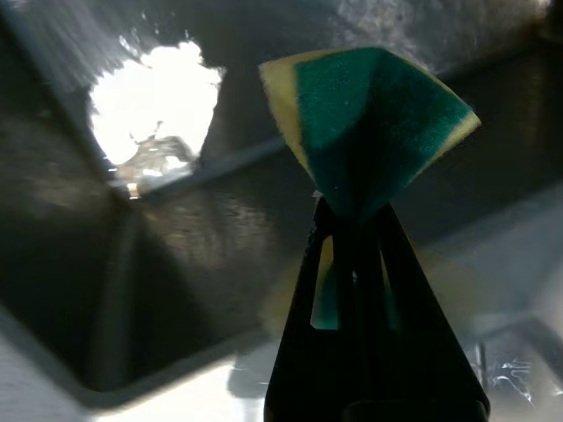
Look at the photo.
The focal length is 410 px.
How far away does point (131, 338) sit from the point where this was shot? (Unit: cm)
Depth: 25.6 cm.
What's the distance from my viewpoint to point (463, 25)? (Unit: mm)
I'd estimate 408 mm.
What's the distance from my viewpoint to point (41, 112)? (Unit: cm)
Somewhere near 33.1 cm.
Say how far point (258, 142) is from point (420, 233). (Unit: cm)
Somewhere around 20.6 cm.
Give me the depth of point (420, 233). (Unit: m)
Around 0.245 m.
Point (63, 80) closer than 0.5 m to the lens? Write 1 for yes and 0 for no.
1
